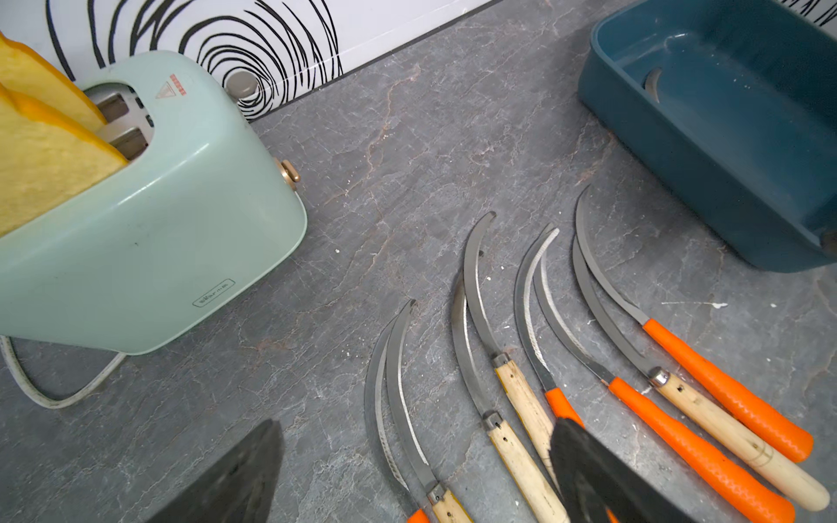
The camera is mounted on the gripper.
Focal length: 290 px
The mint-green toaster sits 24.3 cm from the gripper's fingertips.
